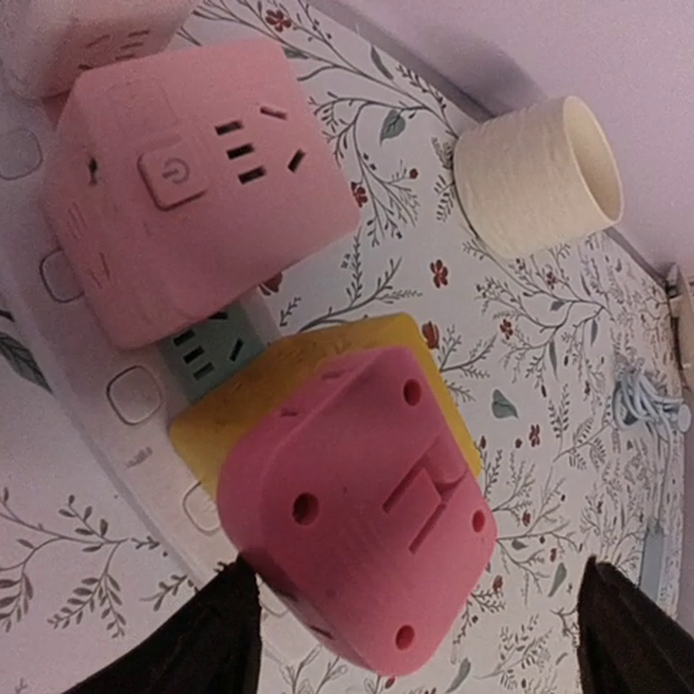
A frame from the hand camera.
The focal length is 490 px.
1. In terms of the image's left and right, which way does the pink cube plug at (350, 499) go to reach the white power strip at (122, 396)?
Left
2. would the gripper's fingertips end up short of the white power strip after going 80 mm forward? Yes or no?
No
